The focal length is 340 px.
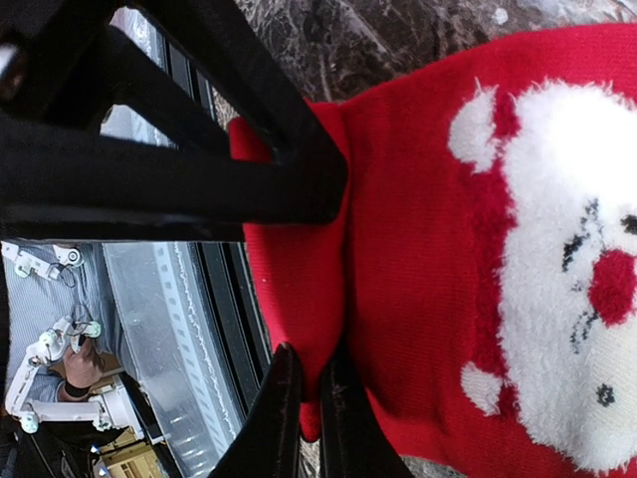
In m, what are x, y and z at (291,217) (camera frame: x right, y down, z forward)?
(-0.003, -0.004, 0.064)

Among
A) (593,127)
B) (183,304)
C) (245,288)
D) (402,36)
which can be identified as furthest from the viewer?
(183,304)

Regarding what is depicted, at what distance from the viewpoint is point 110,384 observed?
76.0 centimetres

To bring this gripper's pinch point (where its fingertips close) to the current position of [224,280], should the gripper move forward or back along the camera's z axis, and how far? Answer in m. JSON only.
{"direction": "forward", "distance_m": 0.065}

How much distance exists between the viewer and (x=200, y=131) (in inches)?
3.31

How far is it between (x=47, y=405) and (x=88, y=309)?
32.8 centimetres

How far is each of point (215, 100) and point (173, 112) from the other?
50 mm

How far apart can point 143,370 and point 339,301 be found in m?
0.474

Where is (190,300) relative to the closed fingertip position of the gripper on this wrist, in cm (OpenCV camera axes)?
(-6.5, 0.3, 9.4)

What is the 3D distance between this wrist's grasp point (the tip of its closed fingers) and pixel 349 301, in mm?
18

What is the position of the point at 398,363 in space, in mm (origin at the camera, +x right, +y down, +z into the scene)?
(21, 28, 73)

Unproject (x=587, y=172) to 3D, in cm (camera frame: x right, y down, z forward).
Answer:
(4.1, -1.0, 3.8)

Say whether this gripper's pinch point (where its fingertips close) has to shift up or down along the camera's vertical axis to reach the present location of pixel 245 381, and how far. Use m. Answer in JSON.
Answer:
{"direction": "down", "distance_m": 0.039}

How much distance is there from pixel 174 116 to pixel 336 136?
0.043 m

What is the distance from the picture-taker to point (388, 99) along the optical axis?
0.213 feet

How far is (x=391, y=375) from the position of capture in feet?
0.247

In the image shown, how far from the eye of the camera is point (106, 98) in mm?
73

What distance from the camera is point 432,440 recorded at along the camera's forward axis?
7.1 cm

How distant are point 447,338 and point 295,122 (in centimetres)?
5.2

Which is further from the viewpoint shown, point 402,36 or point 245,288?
point 245,288

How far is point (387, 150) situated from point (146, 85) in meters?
0.064

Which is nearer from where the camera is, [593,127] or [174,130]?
[593,127]

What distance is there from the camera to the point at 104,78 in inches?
2.79

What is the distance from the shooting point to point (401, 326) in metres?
0.071

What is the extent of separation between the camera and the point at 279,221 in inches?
2.49

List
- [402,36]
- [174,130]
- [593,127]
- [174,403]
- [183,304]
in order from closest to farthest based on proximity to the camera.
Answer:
[593,127] < [402,36] < [174,130] < [183,304] < [174,403]

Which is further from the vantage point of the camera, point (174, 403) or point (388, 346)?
point (174, 403)
